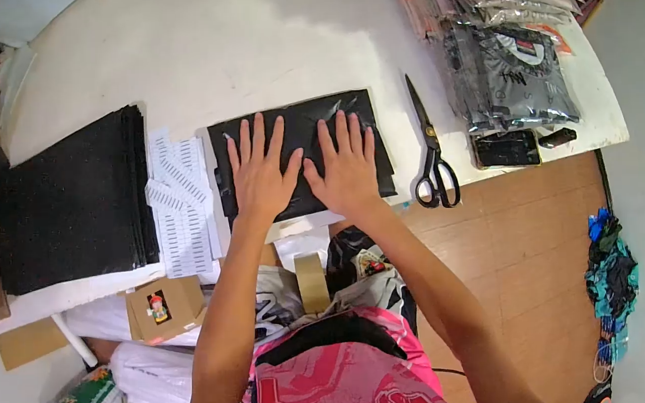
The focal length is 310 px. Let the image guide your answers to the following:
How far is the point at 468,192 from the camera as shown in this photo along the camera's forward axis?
1423 mm

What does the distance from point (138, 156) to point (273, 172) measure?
0.257 metres

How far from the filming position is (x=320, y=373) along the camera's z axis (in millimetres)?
354

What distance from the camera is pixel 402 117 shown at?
0.514 meters

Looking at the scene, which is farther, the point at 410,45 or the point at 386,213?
the point at 410,45

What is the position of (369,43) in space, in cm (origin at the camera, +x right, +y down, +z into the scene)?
(9.0, -30.5, 52.5)

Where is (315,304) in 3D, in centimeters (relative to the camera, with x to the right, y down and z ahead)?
(-1.2, 17.9, 51.1)

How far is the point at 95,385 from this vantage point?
0.966 m

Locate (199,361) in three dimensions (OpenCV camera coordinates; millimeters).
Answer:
(-142, 179, 294)

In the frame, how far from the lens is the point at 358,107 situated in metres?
0.490

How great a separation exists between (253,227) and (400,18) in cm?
49.6

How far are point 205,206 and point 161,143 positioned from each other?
150mm

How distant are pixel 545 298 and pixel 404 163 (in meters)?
1.419

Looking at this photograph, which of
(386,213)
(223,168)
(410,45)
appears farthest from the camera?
(410,45)

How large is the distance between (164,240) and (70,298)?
0.267 metres

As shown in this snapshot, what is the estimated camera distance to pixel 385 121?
514 millimetres

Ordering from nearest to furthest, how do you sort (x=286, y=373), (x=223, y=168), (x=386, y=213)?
(x=286, y=373), (x=386, y=213), (x=223, y=168)

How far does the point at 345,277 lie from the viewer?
542 millimetres

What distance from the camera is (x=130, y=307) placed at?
101.7 cm

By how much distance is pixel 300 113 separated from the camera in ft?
1.602

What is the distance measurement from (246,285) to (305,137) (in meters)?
0.245

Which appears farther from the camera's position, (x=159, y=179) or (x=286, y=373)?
(x=159, y=179)
